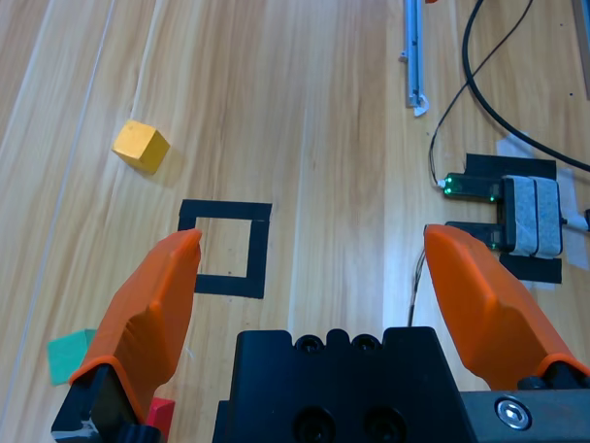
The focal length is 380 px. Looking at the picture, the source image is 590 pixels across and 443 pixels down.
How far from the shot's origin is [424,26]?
45.9cm

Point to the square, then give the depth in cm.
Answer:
(258, 257), 40.0 cm

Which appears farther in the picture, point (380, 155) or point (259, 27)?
point (259, 27)

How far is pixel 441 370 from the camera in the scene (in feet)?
0.24

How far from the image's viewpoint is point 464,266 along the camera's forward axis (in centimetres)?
11.0

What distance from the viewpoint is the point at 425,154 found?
0.41 m

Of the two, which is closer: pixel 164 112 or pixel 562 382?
pixel 562 382

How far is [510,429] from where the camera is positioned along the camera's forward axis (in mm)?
66

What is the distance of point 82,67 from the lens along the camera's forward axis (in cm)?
49.8

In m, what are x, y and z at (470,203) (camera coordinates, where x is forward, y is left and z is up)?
(0.392, -0.179, 0.018)

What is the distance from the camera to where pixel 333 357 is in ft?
0.25

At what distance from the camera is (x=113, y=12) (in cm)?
52.1

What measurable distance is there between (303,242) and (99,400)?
0.33m

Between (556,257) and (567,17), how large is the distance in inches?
11.27

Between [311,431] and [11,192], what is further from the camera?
[11,192]

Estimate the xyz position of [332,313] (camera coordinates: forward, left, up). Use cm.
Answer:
(37.6, -3.7, -9.0)

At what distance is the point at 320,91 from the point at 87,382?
422 millimetres

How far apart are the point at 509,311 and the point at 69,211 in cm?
47.0
